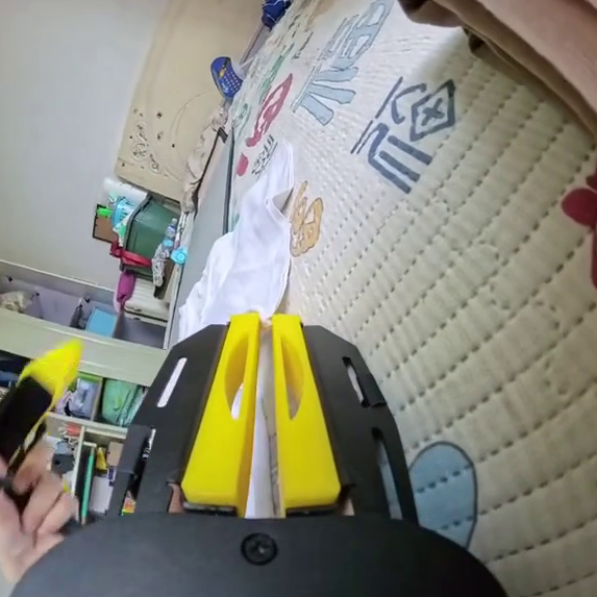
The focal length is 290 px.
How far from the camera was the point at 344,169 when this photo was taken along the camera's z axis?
0.212m

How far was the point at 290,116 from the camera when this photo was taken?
0.383 metres

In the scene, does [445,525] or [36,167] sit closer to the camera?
[445,525]

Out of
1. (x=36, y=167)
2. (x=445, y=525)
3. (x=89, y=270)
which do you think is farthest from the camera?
(x=89, y=270)

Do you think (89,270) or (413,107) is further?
(89,270)

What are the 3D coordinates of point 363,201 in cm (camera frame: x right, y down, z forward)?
(4.2, -6.2, 18.2)

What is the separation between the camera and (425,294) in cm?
12.6

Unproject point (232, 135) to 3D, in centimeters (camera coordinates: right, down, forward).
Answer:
(-26.0, -68.9, 112.5)

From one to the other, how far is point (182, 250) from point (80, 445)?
2.405 m

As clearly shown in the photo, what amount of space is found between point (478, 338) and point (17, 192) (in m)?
3.629

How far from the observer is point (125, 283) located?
2634mm

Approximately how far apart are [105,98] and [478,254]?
112.77 inches

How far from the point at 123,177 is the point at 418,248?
2916 mm

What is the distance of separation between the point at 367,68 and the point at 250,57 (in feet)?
6.460

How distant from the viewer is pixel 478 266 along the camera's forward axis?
10.5 centimetres

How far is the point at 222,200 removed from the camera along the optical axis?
2.272ft

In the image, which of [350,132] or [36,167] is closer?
[350,132]

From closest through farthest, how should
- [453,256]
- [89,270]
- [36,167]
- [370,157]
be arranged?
1. [453,256]
2. [370,157]
3. [36,167]
4. [89,270]

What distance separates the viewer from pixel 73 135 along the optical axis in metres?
1.905

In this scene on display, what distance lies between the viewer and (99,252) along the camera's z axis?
2782 mm

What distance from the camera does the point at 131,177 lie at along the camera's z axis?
2293 millimetres

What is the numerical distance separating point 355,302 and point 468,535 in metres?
0.125

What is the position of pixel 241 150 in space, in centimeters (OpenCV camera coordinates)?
(-15.0, -41.3, 75.6)
